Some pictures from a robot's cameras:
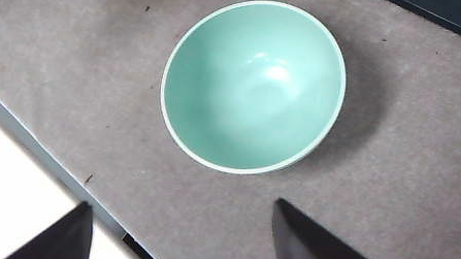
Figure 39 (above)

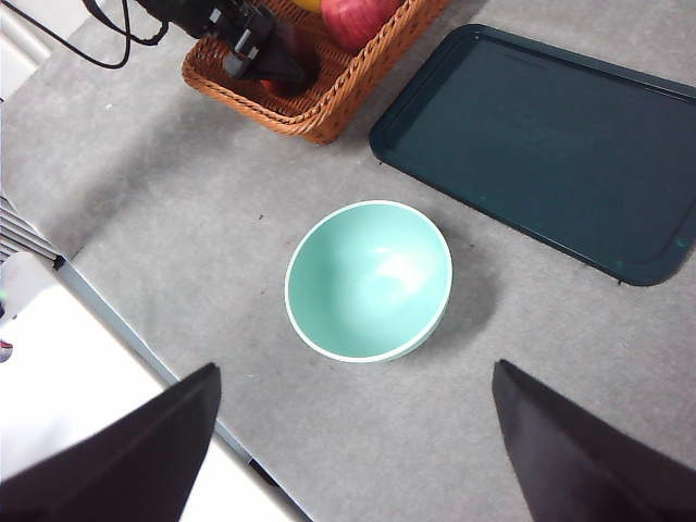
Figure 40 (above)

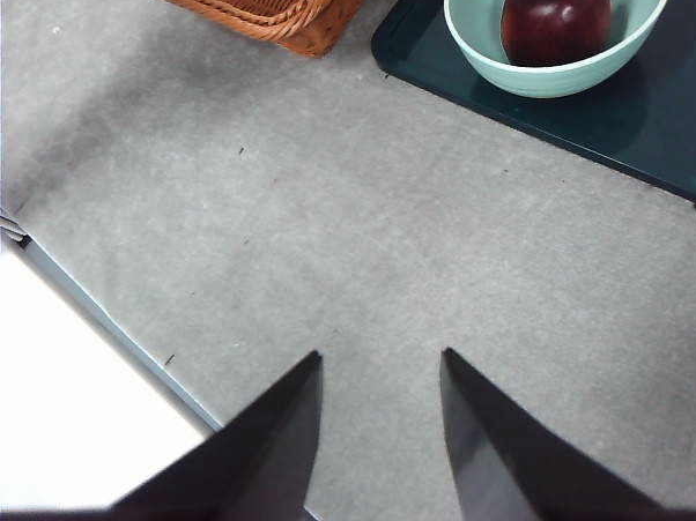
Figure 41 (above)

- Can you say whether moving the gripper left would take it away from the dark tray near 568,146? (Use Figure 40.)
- Yes
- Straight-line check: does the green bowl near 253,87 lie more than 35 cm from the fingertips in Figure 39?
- No
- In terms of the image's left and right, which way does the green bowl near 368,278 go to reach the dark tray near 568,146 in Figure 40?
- Right
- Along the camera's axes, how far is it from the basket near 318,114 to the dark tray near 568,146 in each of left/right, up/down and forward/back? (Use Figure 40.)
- Right by 19.9 cm, down by 3.1 cm, back by 2.0 cm
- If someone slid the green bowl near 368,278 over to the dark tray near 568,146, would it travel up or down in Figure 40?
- Up
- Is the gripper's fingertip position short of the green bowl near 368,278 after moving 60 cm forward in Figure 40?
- No
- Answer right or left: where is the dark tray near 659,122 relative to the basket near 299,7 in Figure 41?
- Right
